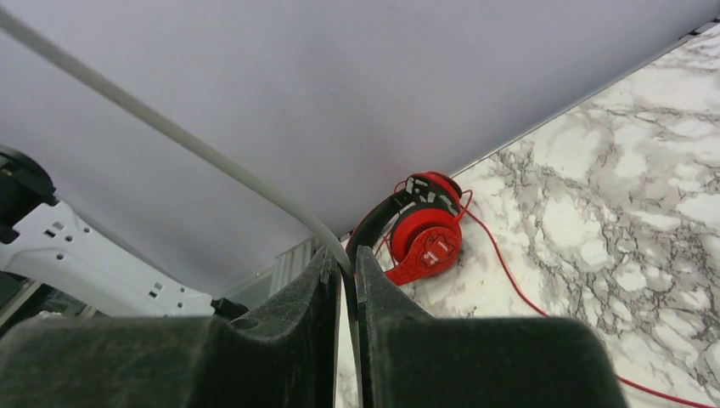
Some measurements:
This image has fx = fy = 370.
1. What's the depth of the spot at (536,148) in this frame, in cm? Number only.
52.9
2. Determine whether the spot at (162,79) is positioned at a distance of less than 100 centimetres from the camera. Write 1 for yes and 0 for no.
1
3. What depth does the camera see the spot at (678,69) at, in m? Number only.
0.476
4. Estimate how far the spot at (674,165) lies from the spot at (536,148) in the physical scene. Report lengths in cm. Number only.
17.1
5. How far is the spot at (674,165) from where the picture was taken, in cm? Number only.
38.2
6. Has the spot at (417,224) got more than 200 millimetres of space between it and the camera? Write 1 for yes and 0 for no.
1
